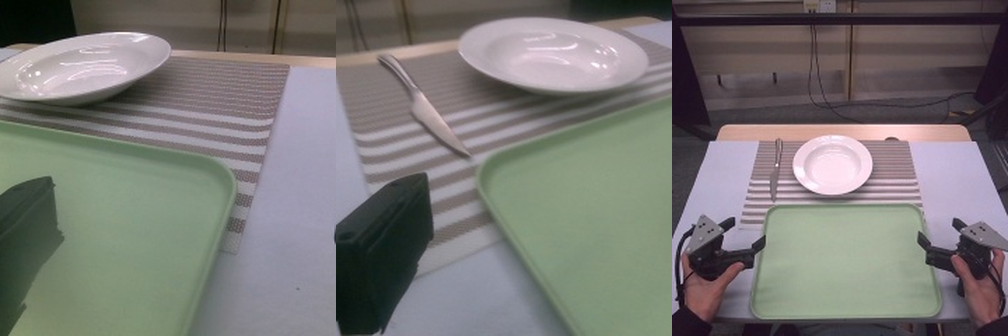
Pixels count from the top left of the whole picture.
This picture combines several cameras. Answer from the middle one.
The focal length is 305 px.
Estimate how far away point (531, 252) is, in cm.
17.8
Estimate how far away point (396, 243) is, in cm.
7.0
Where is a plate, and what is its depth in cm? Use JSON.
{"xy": [553, 53], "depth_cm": 39.4}
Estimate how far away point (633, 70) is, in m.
0.314
